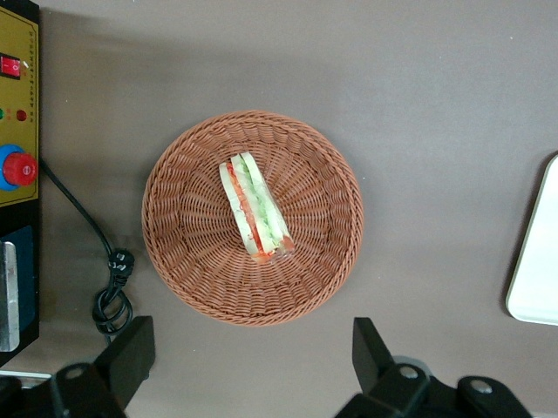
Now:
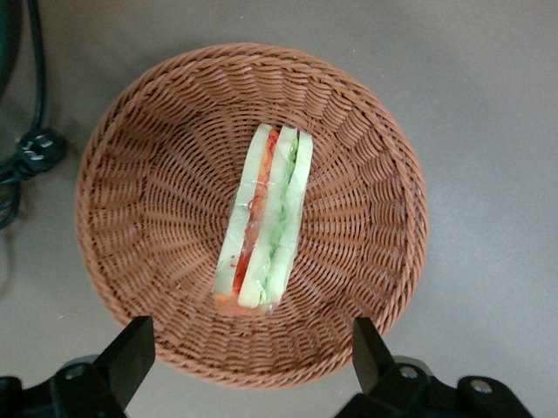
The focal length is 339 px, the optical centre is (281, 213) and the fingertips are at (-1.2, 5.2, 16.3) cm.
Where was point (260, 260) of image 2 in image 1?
[262, 228]
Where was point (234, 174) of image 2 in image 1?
[226, 200]
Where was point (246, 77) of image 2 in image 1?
[195, 148]
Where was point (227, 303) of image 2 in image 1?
[260, 255]
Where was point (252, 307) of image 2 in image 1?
[272, 252]
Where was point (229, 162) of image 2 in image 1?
[219, 196]
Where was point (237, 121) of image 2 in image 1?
[207, 172]
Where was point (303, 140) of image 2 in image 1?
[245, 157]
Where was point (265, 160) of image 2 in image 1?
[233, 181]
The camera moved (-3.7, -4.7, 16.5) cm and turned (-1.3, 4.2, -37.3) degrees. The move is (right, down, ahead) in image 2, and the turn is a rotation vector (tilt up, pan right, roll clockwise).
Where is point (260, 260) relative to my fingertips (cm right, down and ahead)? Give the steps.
Same point in image 1: (262, 228)
Lens distortion: small
Without the rotation = (262, 228) rotated by (1.3, -4.2, 37.3) degrees = (236, 198)
Disparity in y = 198 − 260 = -62 px
Pixels from centre = 198 − 213 = -15 px
Depth = (focal length × move down − pixels from centre × move ahead) / disparity = (339 × (-4.7) − (-15) × 16.5) / (-62) = (-1593.3 − (-247.5)) / (-62) = -1345.8 / (-62) = 21.7 cm
Right of the camera = (x − centre x) × depth / focal length = (260 − 281) × 21.7 / 339 = -1.3 cm
Down from the camera = (y − centre y) × depth / focal length = (260 − 213) × 21.7 / 339 = 3.0 cm
From the fingertips = (right, down, depth) − fingertips = (-1.3, 3.0, 21.7) − (-1.2, 5.2, 16.3) = (-0.1, -2.2, 5.4) cm
Between the fingers? no
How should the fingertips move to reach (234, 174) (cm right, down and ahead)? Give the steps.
Same point in image 1: (226, 200)
Lens distortion: small
Without the rotation = (226, 200) rotated by (1.3, -4.2, 37.3) degrees = (224, 154)
Disparity in y = 154 − 174 = -20 px
Pixels from centre = 154 − 213 = -59 px
Depth = (focal length × move down − pixels from centre × move ahead) / disparity = (339 × (-4.7) − (-59) × 16.5) / (-20) = (-1593.3 − (-973.5)) / (-20) = -619.8 / (-20) = 31.0 cm
Right of the camera = (x − centre x) × depth / focal length = (234 − 281) × 31.0 / 339 = -4.3 cm
Down from the camera = (y − centre y) × depth / focal length = (174 − 213) × 31.0 / 339 = -3.6 cm
From the fingertips = (right, down, depth) − fingertips = (-4.3, -3.6, 31.0) − (-1.2, 5.2, 16.3) = (-3.1, -8.8, 14.7) cm
Between the fingers? no
